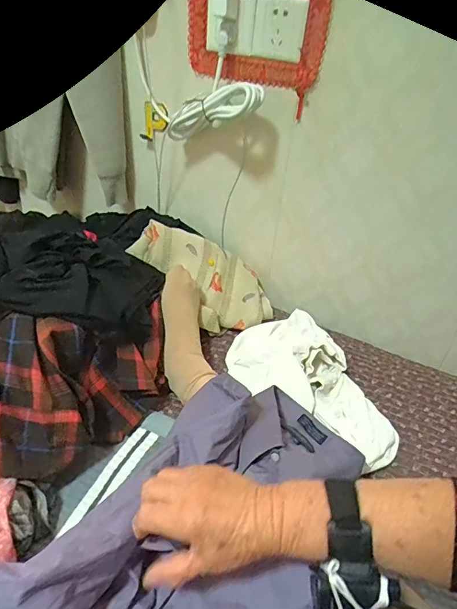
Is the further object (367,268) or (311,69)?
(367,268)

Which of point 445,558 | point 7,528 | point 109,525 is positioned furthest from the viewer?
point 7,528

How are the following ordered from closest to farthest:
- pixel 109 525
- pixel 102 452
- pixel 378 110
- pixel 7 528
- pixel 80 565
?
pixel 80 565
pixel 109 525
pixel 7 528
pixel 102 452
pixel 378 110

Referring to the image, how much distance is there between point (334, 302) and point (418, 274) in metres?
0.183

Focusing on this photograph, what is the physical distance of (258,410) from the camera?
1.941 feet

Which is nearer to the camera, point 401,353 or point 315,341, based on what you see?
point 315,341

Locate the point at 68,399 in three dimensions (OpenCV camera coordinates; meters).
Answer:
(-0.212, 0.127, 0.570)

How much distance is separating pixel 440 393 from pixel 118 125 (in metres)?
0.795

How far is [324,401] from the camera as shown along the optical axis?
67.5cm

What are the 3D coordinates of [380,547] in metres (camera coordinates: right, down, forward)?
(0.120, 0.192, 0.331)

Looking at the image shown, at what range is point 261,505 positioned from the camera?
359 millimetres

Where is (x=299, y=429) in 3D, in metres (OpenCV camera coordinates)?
(0.102, 0.180, 0.607)

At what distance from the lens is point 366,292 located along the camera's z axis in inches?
33.73

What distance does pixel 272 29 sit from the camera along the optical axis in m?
0.724

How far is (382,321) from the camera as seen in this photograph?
0.868 m

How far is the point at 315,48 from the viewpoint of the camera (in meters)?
0.708

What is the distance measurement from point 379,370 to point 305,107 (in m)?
0.481

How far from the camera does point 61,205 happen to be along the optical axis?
43.22 inches

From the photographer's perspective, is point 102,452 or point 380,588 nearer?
point 380,588

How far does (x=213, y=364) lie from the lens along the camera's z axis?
78.4cm

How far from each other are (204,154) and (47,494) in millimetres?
656

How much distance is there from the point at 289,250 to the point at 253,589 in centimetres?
63.3

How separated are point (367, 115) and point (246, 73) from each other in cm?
22.7
